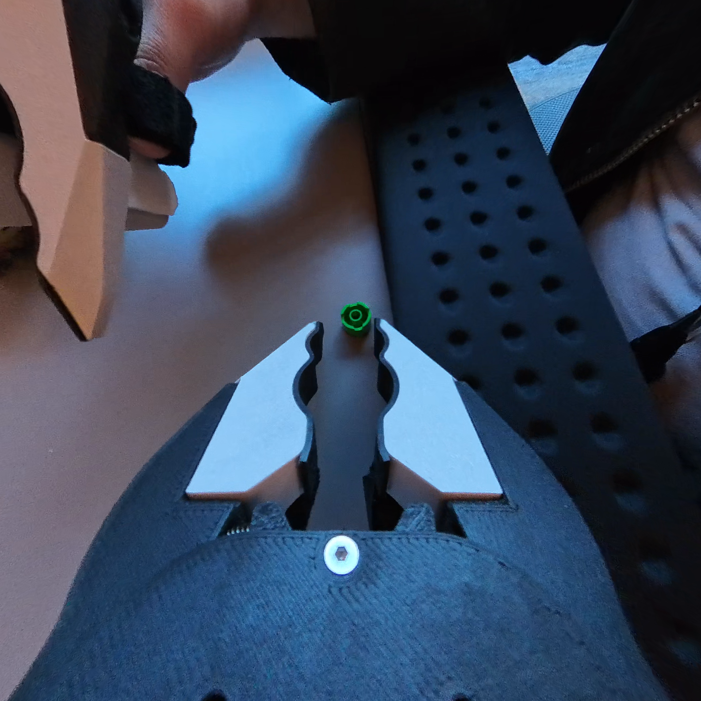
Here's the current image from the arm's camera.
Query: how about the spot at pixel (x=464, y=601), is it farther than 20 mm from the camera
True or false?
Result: True.
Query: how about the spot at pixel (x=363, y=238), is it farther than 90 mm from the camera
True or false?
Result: True.
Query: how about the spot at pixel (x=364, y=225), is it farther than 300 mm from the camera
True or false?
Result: False.
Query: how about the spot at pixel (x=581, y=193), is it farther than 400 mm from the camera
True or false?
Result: False.
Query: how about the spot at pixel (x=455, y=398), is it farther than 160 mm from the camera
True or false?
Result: False.
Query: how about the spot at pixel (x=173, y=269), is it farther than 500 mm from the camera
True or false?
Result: False.
